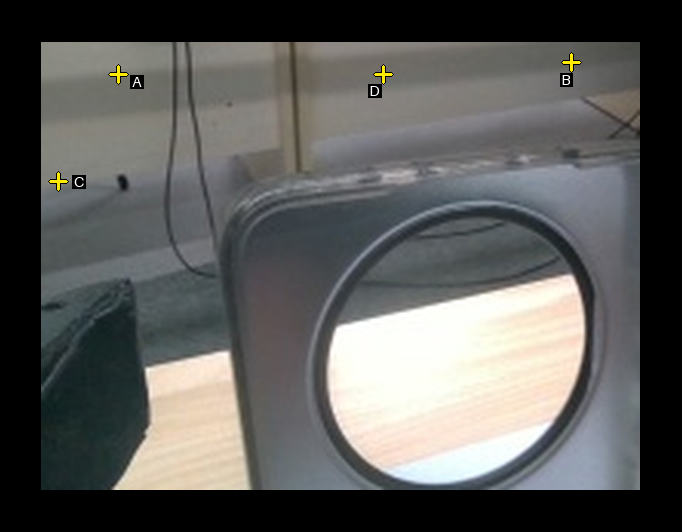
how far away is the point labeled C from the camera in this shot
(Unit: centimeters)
Approximately 127.4 cm
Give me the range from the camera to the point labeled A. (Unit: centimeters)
Approximately 120.3 cm
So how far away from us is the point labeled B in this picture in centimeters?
Approximately 162.6 cm
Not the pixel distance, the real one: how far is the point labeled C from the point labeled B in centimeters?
Approximately 120.8 cm
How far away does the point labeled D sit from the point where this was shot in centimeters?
Approximately 144.3 cm
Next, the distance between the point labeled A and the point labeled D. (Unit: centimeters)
Approximately 54.4 cm
